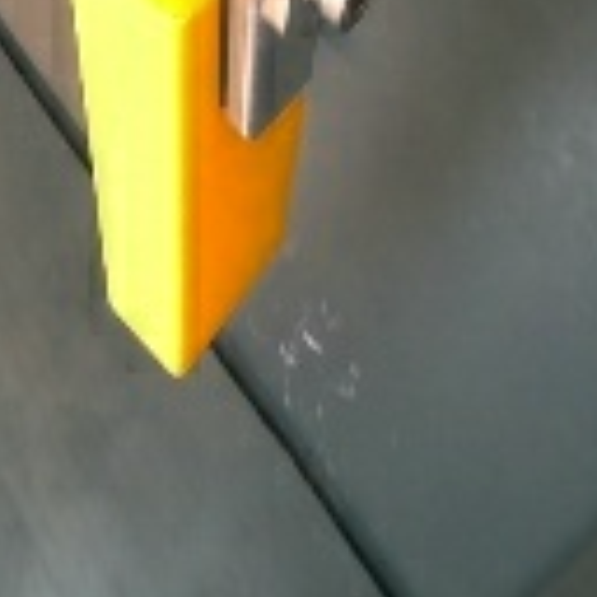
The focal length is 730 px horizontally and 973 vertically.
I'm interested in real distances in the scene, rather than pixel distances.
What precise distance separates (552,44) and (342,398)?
161 millimetres

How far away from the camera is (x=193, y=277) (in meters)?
0.18

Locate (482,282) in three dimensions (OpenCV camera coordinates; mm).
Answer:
(82, -6, 346)

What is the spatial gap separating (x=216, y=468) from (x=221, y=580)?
41 mm

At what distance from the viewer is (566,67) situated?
0.32 m

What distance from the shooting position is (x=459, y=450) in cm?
36.4

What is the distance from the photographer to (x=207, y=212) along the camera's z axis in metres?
0.17

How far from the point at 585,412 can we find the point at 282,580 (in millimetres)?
152

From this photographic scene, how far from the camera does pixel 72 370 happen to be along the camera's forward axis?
39.1cm

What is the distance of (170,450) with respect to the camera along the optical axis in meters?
0.39

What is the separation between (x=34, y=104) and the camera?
0.43 meters

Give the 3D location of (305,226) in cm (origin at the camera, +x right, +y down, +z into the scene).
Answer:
(0.3, -2.8, 37.9)

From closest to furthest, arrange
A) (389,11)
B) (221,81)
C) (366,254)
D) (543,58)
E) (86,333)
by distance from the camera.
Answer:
(221,81), (543,58), (389,11), (366,254), (86,333)

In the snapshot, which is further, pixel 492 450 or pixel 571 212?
pixel 492 450

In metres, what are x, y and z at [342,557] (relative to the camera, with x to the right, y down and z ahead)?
(0.021, 0.096, 0.382)

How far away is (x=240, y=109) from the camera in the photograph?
13.8 cm

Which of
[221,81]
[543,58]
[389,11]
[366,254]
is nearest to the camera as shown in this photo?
[221,81]

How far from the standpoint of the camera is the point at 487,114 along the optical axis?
33.4 centimetres

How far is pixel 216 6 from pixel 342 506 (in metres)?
0.29

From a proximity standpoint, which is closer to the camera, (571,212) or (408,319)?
(571,212)

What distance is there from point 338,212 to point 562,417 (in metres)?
0.12

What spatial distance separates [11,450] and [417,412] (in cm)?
20.9

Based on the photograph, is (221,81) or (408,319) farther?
(408,319)
